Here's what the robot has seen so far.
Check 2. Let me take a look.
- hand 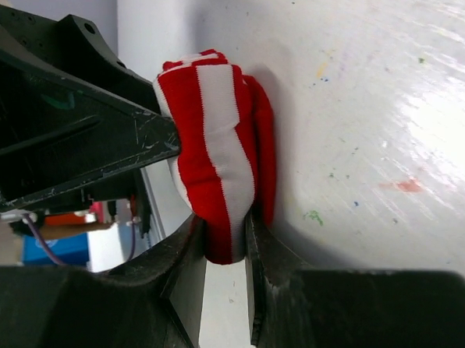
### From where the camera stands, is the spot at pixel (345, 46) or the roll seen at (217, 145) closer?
spot at pixel (345, 46)

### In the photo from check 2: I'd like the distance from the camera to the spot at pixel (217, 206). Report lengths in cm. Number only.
12.2

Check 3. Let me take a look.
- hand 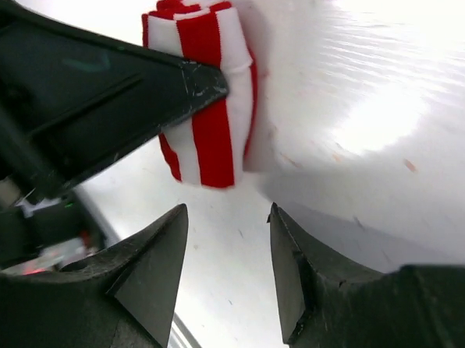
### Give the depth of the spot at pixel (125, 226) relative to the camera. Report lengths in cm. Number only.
36.2

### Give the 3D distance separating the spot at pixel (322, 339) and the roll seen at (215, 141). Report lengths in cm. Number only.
9.7

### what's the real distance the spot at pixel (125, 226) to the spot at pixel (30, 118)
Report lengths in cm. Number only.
26.9

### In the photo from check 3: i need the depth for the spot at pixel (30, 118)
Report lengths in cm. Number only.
11.1

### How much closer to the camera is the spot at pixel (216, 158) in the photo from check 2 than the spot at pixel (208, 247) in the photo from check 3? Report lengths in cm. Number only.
10.8

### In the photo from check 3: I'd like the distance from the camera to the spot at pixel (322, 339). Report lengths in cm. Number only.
6.2

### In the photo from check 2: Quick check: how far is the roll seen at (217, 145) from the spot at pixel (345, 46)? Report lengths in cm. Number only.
5.6

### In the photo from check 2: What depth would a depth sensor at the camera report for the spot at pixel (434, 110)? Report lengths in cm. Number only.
6.8

